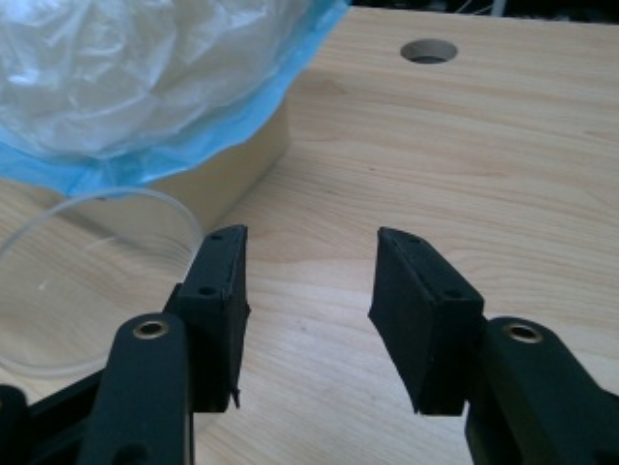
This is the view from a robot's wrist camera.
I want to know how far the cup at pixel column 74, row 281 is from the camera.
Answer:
approx. 240 mm
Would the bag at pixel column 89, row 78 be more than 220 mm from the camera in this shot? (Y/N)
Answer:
N
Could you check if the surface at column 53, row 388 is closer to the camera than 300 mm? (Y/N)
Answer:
Y
